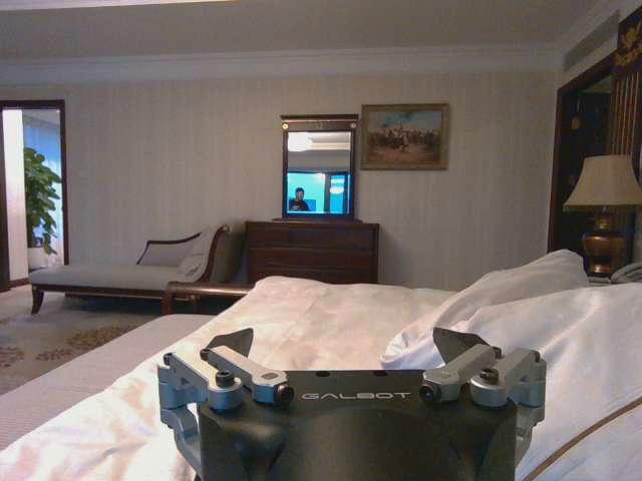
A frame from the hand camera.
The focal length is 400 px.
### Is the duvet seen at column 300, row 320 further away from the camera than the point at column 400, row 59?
nope

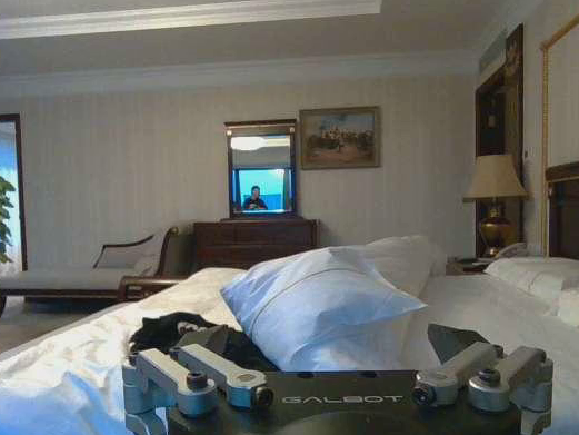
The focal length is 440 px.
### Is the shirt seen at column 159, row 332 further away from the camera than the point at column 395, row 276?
nope

